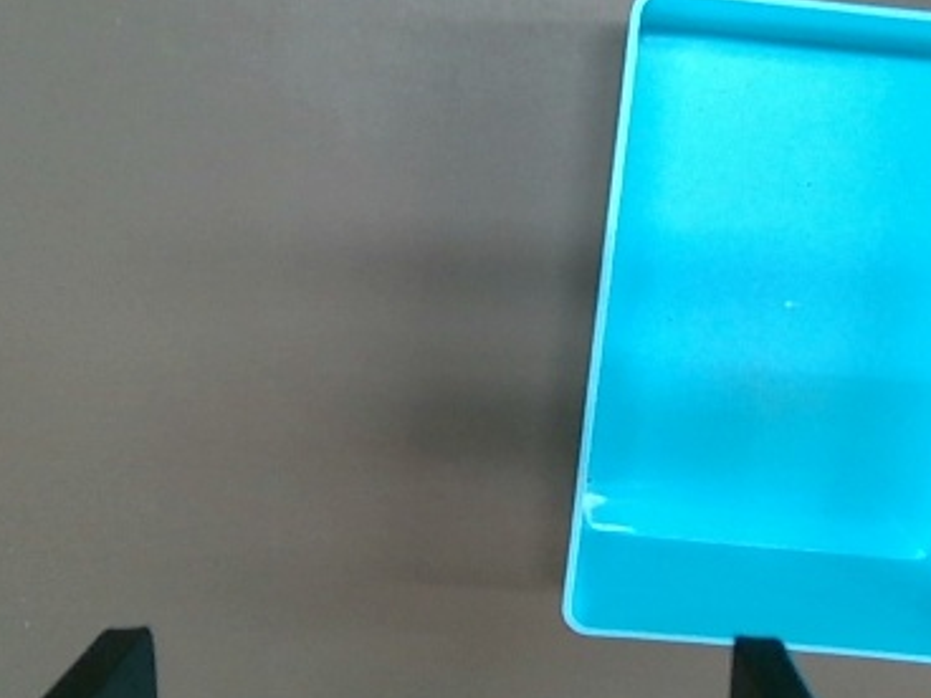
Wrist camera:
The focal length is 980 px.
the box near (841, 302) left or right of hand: right
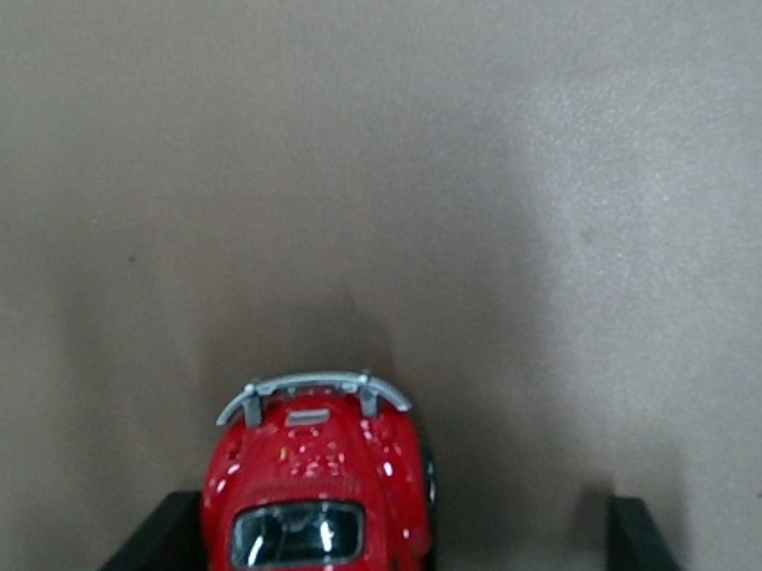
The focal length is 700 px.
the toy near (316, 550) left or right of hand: left
